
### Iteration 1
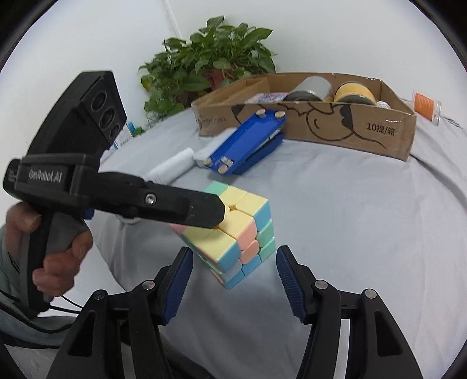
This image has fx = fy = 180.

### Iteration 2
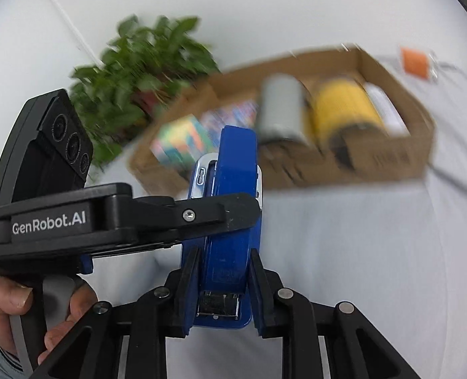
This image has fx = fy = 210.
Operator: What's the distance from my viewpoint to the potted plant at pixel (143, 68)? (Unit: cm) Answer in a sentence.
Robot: It's roughly 46.3 cm from the lens.
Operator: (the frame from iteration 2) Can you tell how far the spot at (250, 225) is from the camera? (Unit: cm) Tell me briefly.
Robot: Approximately 10.5 cm.
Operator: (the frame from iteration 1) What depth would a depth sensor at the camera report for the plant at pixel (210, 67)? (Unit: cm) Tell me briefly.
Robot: Roughly 55.7 cm from the viewpoint.
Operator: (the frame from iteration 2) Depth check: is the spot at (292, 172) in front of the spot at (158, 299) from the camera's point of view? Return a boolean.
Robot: false
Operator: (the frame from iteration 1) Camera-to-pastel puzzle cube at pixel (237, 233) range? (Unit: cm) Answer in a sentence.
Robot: I'd estimate 11.2 cm.
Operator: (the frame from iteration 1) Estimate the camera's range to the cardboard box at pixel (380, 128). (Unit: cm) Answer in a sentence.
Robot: It's roughly 19.1 cm from the lens.
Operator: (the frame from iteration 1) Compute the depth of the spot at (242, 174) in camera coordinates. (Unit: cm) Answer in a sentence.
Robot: That's 25.5 cm.
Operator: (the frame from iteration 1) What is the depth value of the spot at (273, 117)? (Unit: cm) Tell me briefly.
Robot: 27.1 cm or so.
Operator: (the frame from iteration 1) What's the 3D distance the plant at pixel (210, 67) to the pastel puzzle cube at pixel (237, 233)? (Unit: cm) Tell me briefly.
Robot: About 70.7 cm apart.
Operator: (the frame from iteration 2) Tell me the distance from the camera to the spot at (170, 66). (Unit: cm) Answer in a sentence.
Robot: I'd estimate 49.2 cm.
